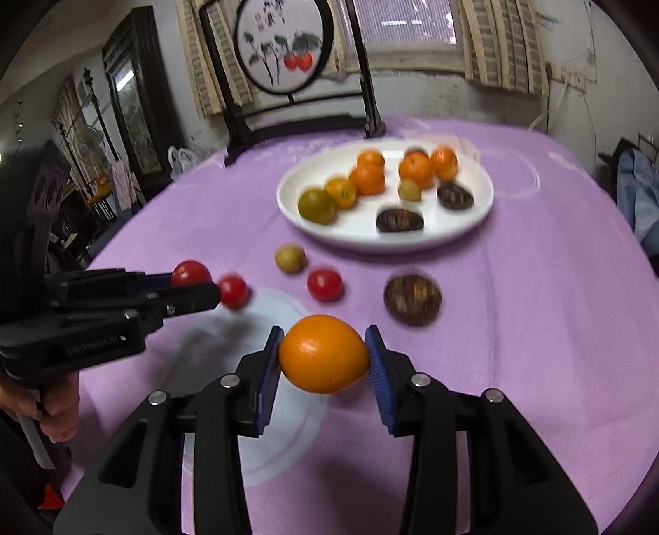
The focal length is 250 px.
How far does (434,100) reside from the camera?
2.644 feet

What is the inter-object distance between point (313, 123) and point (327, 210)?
0.34 metres

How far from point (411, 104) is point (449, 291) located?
1.02 m

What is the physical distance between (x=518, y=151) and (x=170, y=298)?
509mm

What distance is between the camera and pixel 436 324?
0.17 m

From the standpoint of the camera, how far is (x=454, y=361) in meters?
0.14

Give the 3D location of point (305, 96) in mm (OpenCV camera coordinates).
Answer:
(-98, -807, 981)

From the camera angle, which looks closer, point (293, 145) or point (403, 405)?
point (403, 405)

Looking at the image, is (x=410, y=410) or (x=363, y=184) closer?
(x=410, y=410)

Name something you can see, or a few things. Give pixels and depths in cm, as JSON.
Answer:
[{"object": "cloth", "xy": [535, 329], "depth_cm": 13.5}, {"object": "orange", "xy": [323, 354], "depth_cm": 9.7}]

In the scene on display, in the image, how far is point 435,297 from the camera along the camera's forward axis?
0.547ft

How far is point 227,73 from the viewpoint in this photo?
2.878 feet

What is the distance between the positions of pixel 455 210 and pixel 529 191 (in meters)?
0.13

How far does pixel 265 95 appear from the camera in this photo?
1019 millimetres

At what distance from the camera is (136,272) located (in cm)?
14.0

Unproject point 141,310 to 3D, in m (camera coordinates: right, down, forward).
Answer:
(-0.090, 0.020, 0.099)

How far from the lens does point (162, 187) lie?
4.693 ft

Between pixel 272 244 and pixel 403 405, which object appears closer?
pixel 403 405
